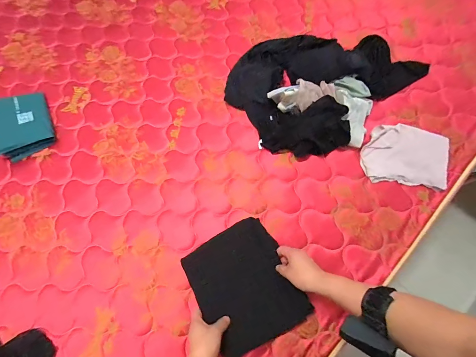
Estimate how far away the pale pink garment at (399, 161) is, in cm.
68.6
